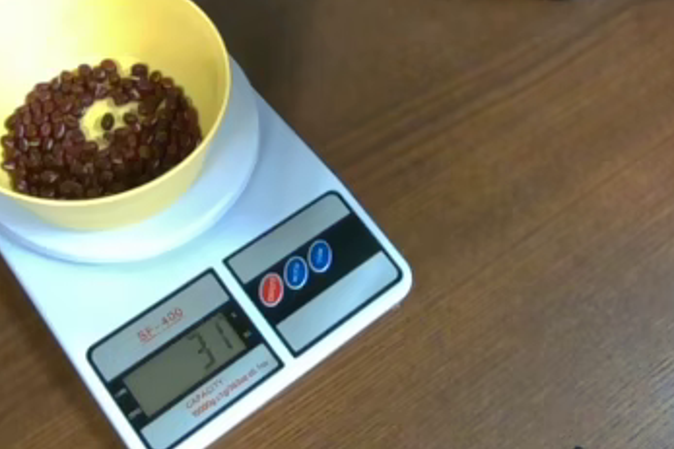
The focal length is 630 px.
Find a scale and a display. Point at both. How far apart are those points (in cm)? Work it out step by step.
Scale: pixel (197, 302), depth ≈ 28.6 cm
Display: pixel (210, 346), depth ≈ 28.0 cm
Gap across the image ≈ 2.1 cm
Depth gap = 28.6 - 28.0 = 0.6 cm
Total distance = √(gap across the image² + depth gap²) = √(2.1² + 0.6²) = 2.2 cm
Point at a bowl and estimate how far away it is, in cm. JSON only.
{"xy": [76, 18], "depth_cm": 29.3}
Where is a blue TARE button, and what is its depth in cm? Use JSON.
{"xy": [317, 253], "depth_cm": 30.1}
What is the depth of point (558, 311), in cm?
31.6
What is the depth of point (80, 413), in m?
0.283
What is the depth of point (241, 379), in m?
0.277
